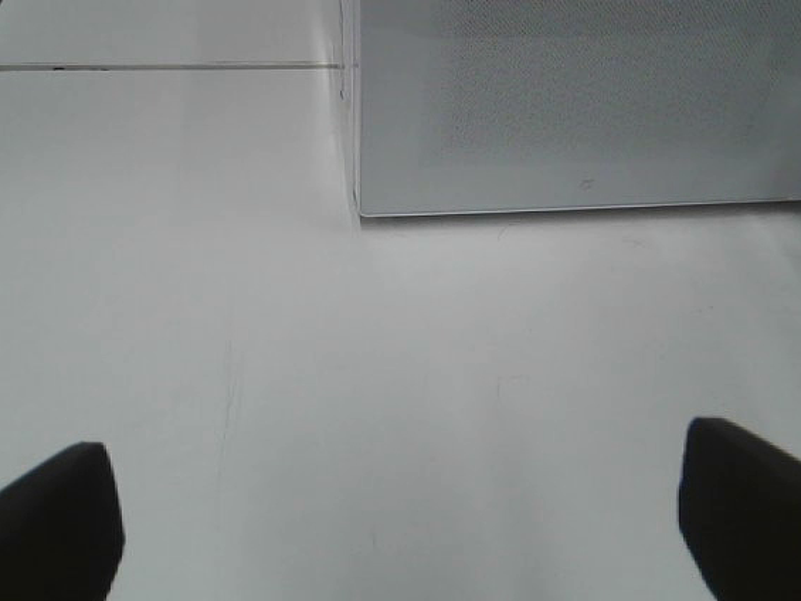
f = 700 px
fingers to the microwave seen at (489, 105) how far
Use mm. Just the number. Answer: 392
